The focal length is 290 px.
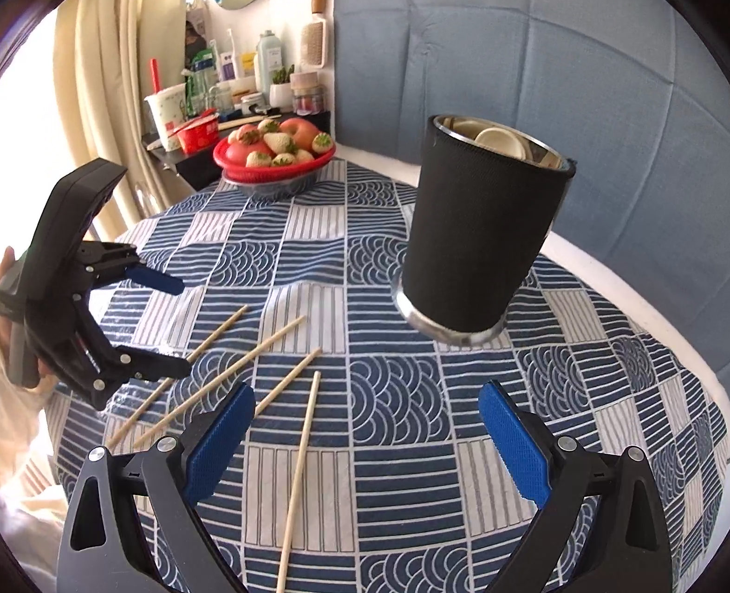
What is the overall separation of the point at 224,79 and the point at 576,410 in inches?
40.86

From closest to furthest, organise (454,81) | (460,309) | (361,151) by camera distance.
(460,309) → (454,81) → (361,151)

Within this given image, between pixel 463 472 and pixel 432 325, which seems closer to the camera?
pixel 463 472

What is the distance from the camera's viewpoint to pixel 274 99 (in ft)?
1.690

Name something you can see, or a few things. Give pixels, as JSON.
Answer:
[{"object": "blue padded wall", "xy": [550, 89]}]

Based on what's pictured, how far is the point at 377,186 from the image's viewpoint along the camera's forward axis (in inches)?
16.32

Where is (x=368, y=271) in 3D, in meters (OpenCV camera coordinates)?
(0.004, -0.025, 0.290)

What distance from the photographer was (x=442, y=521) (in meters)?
0.139

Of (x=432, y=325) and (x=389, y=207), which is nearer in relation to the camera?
(x=432, y=325)

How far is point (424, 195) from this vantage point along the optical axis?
0.184 m

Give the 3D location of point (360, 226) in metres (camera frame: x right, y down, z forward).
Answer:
(-0.005, -0.086, 0.343)

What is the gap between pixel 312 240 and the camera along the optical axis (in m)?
0.323

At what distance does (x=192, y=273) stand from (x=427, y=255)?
0.825 feet

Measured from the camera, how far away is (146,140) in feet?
1.925

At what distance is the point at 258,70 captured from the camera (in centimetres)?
51.2

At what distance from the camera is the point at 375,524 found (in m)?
0.139

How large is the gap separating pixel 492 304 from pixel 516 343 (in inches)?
2.42

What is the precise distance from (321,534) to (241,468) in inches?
2.80
